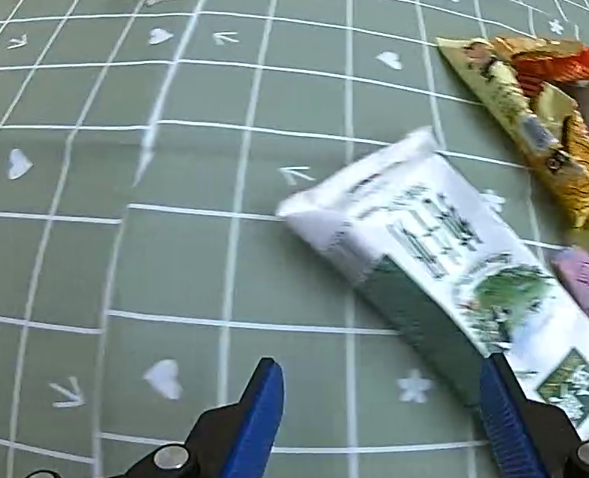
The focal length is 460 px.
What is the depth value of the yellow-red snack wrapper at (541, 124), in centimeters?
21.2 cm
So how far away from us is the green checked tablecloth at (6, 244) in this picture, in centimeters?
18.1 cm
What's the straight distance from the green checked tablecloth at (6, 244) over to the yellow-red snack wrapper at (541, 124), in centimeters?
27.0 cm
Is the spot at (144, 297) less than 40 cm out from the lens?
Yes
Tell me the distance from the camera to the spot at (195, 55). Answer in centimeters.
24.1 cm
